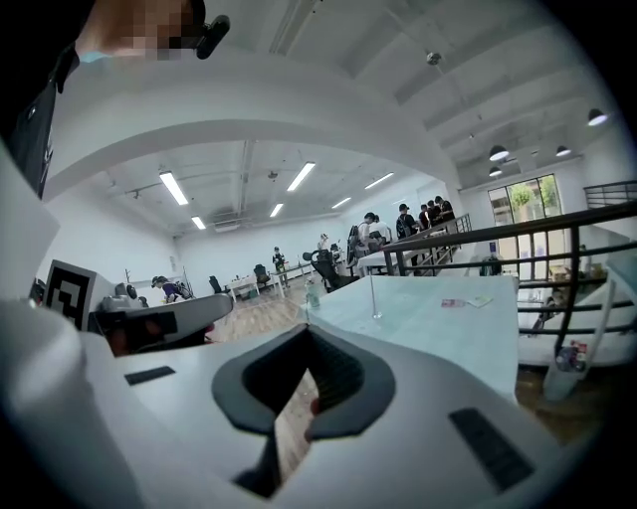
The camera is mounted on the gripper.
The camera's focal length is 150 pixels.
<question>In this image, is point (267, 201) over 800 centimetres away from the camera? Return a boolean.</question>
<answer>False</answer>
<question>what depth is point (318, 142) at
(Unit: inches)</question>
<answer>47.8 inches.</answer>
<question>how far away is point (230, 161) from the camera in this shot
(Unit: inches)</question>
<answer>100.9 inches.</answer>
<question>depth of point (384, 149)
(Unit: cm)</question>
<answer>155.5 centimetres.</answer>
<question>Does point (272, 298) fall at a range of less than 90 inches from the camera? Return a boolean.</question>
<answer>False</answer>
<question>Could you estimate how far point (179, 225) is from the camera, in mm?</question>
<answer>4252 millimetres.</answer>
